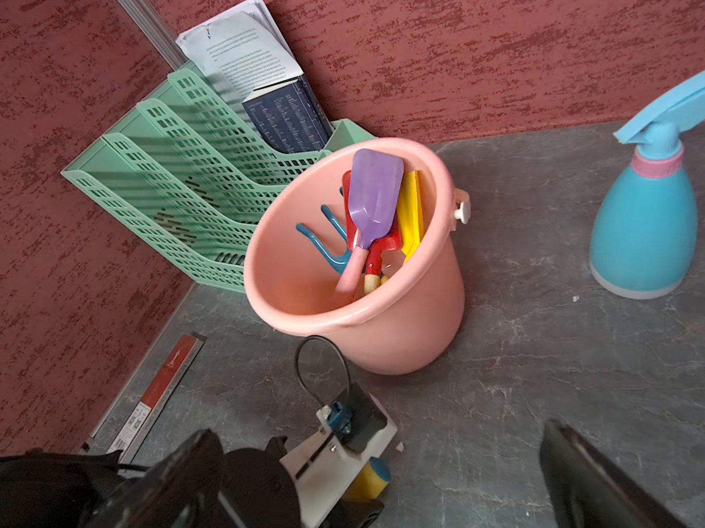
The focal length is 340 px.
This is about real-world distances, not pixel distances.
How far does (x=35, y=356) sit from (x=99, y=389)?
0.390ft

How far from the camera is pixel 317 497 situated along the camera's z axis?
0.236 meters

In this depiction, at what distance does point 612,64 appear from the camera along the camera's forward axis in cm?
43.3

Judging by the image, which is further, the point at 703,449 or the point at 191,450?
the point at 703,449

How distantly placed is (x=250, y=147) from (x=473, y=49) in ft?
1.468

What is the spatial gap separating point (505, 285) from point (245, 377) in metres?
0.385

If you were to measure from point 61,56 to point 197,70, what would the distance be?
205 mm

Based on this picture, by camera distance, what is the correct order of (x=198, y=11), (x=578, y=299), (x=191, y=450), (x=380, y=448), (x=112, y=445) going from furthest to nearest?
1. (x=198, y=11)
2. (x=112, y=445)
3. (x=578, y=299)
4. (x=380, y=448)
5. (x=191, y=450)

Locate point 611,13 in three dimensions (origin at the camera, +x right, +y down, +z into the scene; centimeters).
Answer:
(32.1, -29.0, 39.2)

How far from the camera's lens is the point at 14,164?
0.569m

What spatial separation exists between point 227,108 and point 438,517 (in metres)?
0.654

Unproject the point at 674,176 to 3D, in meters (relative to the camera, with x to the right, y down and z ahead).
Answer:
(0.251, -0.063, 0.246)

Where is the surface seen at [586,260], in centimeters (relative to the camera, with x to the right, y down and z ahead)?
(27.1, -0.4, 37.7)

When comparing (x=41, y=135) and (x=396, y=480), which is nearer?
(x=396, y=480)

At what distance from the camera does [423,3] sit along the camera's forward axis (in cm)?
47.2

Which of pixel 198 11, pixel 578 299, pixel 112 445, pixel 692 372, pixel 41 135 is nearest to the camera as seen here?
pixel 692 372

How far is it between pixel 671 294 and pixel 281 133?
2.048 ft

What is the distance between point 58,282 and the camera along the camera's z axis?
625mm

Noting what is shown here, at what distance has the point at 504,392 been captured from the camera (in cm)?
34.5

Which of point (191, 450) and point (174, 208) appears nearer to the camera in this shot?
point (191, 450)

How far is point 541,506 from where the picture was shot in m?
0.284

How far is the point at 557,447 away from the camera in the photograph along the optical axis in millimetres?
87

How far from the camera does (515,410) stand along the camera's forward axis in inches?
13.05
